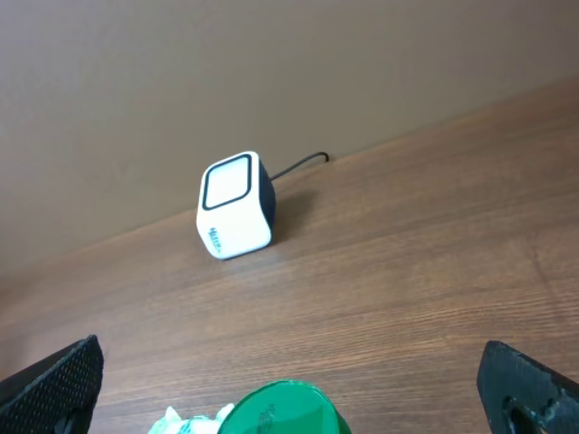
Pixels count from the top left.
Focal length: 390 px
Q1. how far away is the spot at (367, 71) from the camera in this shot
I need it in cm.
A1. It's about 54.5 cm away.

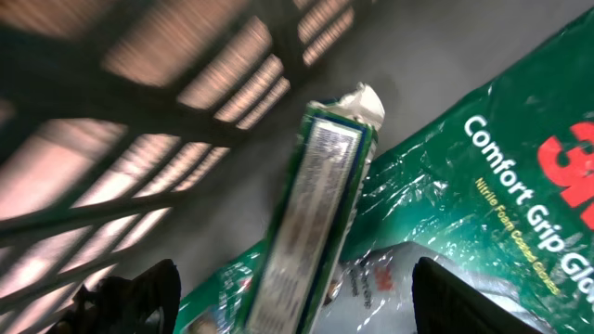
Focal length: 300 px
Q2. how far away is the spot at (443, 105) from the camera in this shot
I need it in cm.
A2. It's about 13.0 cm away.

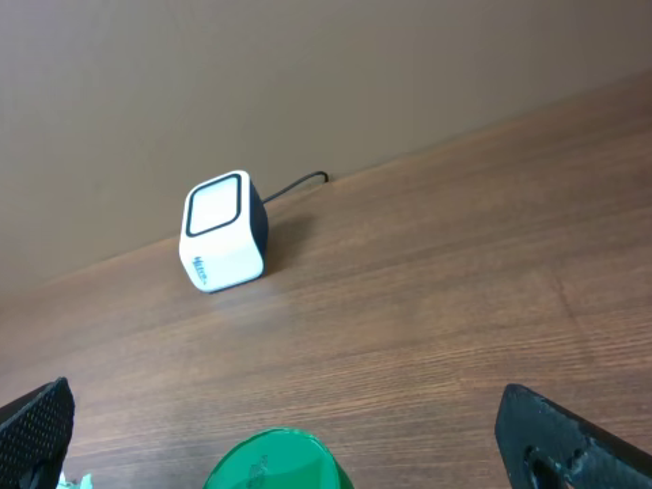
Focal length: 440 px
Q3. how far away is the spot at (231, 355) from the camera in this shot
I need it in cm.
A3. It's about 38.9 cm away.

